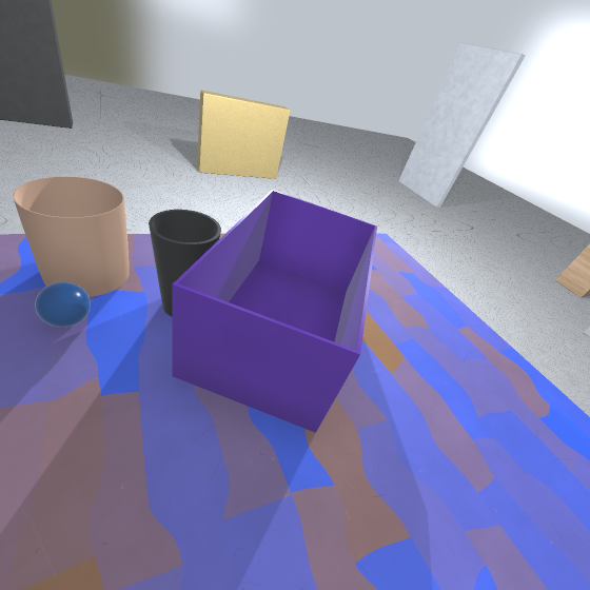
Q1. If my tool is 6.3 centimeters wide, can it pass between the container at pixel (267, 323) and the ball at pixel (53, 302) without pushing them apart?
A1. Yes.

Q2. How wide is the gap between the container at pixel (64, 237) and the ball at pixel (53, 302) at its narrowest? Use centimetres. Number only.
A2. 1.2

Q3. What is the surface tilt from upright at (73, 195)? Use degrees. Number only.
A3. 0

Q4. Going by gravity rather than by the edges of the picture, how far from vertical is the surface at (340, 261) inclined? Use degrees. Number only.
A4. 0

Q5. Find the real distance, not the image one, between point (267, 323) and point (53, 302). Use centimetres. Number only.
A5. 20.3

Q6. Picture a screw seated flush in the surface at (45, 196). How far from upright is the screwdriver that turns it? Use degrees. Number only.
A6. 90

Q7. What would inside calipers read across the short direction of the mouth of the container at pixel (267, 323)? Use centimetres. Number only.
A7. 13.7

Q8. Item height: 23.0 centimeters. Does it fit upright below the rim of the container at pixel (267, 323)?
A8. No.

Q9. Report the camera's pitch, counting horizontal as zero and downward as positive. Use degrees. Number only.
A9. 38

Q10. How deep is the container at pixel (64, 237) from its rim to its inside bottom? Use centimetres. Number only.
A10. 8.8

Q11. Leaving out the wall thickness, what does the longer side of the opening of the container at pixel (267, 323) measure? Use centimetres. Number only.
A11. 22.2

